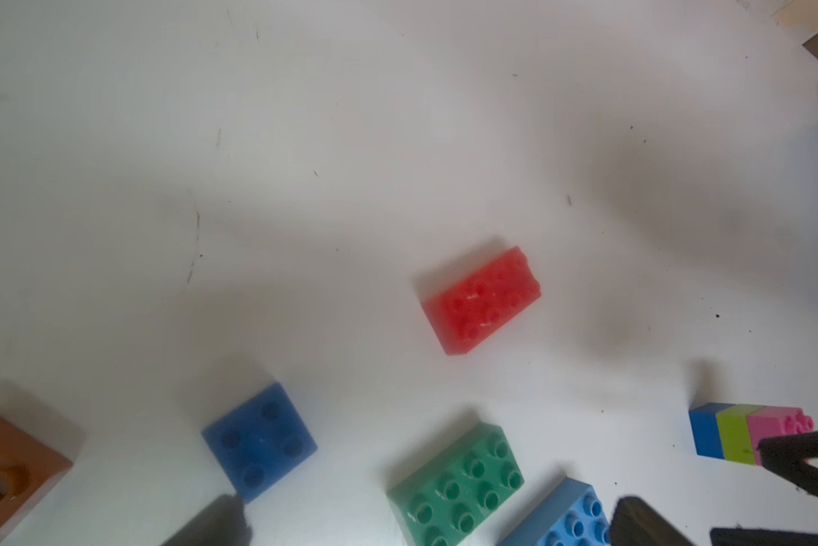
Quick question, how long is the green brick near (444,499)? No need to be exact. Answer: Probably 0.06 m.
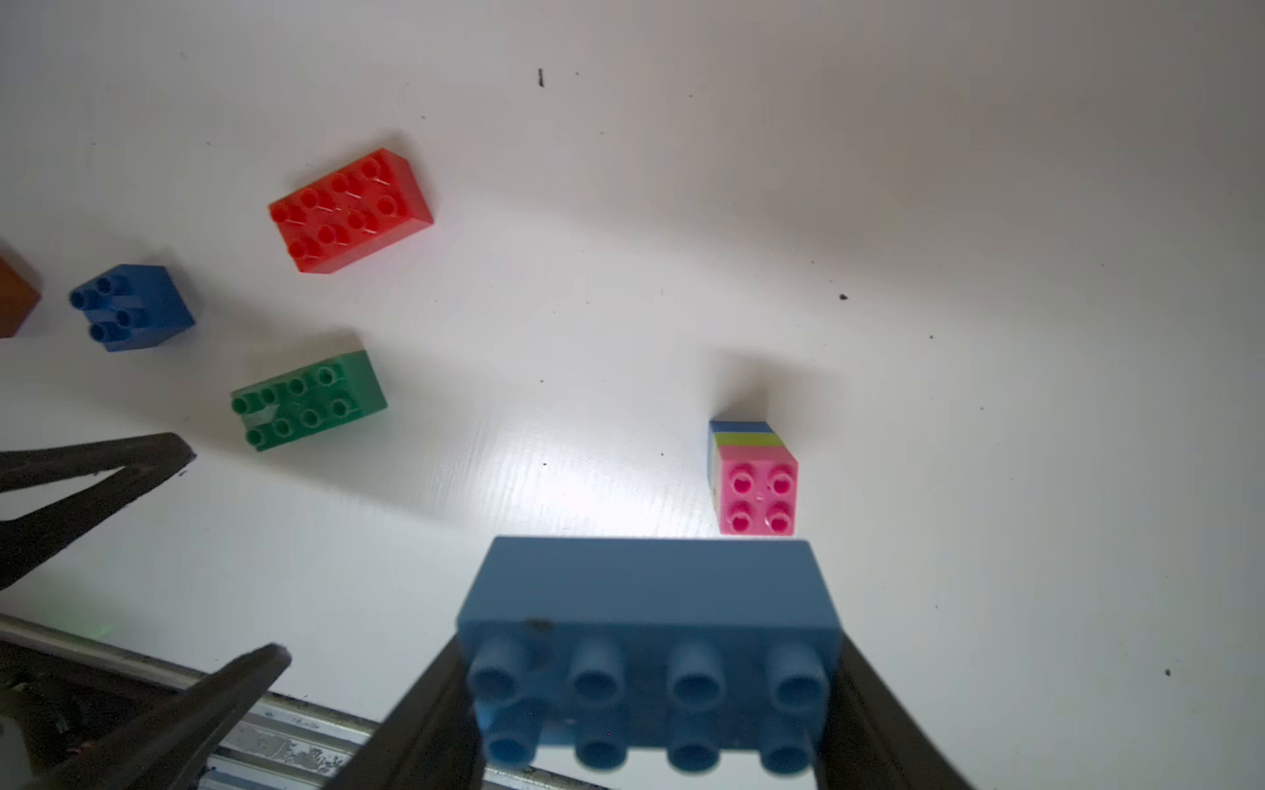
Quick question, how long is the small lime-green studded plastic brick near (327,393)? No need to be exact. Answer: Probably 0.07 m.
